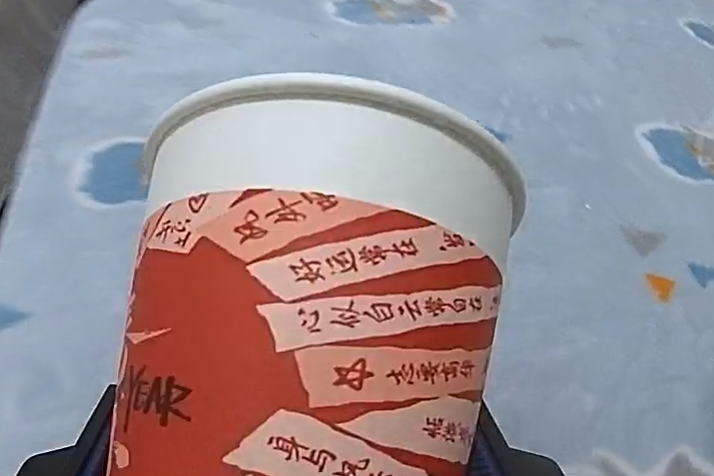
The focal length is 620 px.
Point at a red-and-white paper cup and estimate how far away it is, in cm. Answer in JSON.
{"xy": [327, 228], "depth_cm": 7.9}
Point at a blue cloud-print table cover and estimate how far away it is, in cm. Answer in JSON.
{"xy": [706, 391], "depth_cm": 19.3}
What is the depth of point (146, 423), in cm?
7.9
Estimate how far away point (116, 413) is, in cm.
8.8
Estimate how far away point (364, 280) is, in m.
0.078
